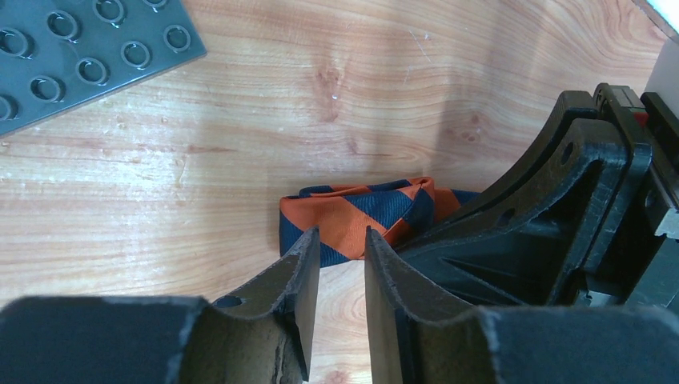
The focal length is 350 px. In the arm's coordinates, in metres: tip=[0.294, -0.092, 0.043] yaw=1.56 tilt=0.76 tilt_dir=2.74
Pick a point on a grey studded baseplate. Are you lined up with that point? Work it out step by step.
Grey studded baseplate: pixel (83, 47)
Spot straight below the gripper: (330, 225)
Offset right in the picture ≈ -0.093 m
Offset up in the picture ≈ 0.073 m
Picture right, in the arm's axes = (cos(yaw), sin(yaw)) = (cos(1.56), sin(1.56)) = (0.011, 1.000)
Picture up, in the arm's axes = (-sin(yaw), cos(yaw)) = (-1.000, 0.011)
Move = offset right · picture right + offset up · picture up = -0.093 · (0.011, 1.000) + 0.073 · (-1.000, 0.011) = (-0.074, -0.092) m
Goal = tip + move = (0.294, -0.092) + (-0.074, -0.092) = (0.220, -0.184) m
Distance to move = √((-0.074)² + (-0.092)²) = 0.118 m
Lined up (within 0.02 m)? 0.118 ≥ 0.02, so no
